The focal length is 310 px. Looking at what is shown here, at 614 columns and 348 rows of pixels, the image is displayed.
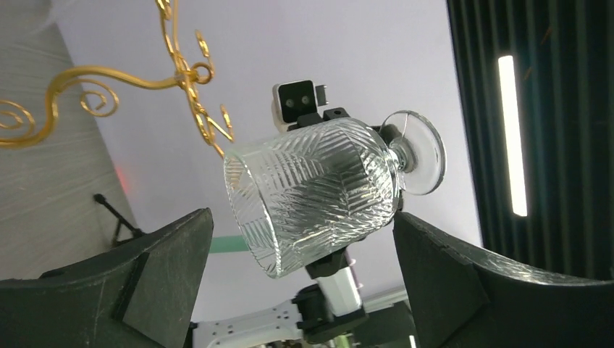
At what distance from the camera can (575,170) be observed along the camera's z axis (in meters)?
1.854

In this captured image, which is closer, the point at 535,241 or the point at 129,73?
the point at 129,73

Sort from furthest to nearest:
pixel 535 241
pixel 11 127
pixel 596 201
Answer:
pixel 535 241 > pixel 596 201 > pixel 11 127

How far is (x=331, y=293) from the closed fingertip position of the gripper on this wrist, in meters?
0.402

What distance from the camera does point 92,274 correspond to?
0.070 m

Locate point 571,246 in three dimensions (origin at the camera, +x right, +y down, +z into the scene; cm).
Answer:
(170.3, 46.3, 199.0)

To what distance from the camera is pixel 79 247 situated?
1.826 feet

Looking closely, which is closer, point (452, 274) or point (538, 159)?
point (452, 274)

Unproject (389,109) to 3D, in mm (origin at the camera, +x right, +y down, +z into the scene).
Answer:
(223, -177, 846)

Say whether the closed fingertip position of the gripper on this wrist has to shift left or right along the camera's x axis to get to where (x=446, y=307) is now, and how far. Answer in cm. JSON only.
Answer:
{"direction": "right", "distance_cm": 4.4}

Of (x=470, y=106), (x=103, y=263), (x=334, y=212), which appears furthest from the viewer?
(x=470, y=106)

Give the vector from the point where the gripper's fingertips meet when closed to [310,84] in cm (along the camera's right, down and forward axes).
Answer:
(0.8, -11.7, 19.4)

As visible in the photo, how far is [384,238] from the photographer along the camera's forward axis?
3.025 ft

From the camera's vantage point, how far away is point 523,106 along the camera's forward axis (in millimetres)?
2010

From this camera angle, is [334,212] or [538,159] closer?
[334,212]

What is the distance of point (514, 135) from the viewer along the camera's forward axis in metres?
2.121

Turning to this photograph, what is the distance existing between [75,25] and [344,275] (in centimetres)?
79.8

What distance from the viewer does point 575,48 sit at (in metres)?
1.631

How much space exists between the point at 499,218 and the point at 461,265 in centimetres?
301.1

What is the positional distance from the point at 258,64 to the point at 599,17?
177.0 centimetres

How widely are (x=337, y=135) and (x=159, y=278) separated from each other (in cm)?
9.5

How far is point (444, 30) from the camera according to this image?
32.29 inches

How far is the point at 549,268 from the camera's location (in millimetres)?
2208

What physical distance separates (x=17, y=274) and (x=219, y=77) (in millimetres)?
544

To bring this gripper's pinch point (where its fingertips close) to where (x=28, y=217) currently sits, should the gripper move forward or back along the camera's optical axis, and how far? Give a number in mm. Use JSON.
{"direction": "forward", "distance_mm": 319}

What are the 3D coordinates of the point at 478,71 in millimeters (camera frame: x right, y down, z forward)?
(1311, -787, 2366)

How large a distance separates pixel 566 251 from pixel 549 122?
0.861 metres
